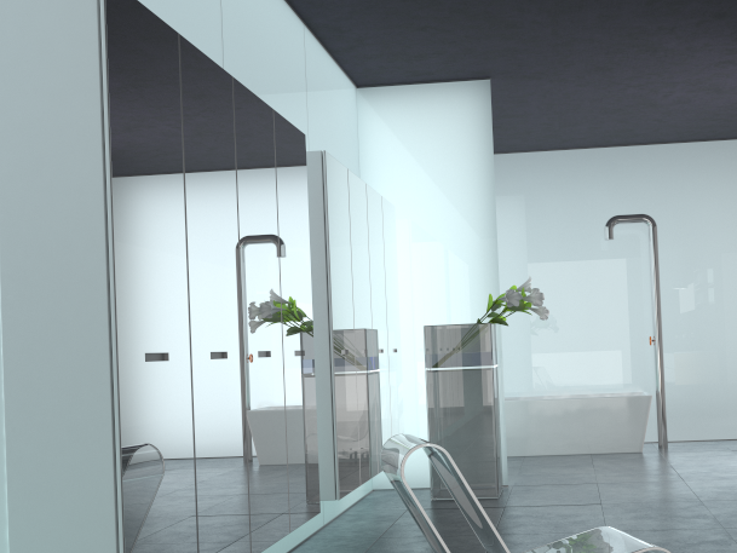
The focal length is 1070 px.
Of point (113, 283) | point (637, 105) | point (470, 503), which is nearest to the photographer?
point (113, 283)

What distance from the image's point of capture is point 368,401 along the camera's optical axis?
786 cm

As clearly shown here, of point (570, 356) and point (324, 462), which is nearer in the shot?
point (324, 462)

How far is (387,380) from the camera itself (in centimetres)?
873

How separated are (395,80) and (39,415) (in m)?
6.90

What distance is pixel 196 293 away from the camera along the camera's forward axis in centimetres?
440

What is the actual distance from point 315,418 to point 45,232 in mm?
2826

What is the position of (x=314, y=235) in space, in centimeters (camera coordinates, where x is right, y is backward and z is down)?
(-34, -688, -26)

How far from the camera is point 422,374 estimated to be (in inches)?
391

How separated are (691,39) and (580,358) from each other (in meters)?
5.46

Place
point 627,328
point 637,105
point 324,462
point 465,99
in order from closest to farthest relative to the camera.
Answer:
point 324,462
point 465,99
point 637,105
point 627,328

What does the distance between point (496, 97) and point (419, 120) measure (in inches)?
43.9

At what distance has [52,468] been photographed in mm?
3629

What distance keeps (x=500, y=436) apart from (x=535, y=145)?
5.04 m

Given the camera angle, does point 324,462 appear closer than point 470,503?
No

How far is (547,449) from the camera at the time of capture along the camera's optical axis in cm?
1227

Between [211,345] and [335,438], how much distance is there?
2397mm

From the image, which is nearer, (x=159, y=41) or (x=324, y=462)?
(x=159, y=41)

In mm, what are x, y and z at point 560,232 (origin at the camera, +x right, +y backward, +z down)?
(2454, -13566, -558)

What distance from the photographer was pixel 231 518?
4657 millimetres

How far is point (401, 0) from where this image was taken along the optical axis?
7.78m

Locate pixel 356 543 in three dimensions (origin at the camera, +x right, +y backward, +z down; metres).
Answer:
(-0.08, -7.17, 1.80)

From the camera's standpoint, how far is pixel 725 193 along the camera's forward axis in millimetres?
13212
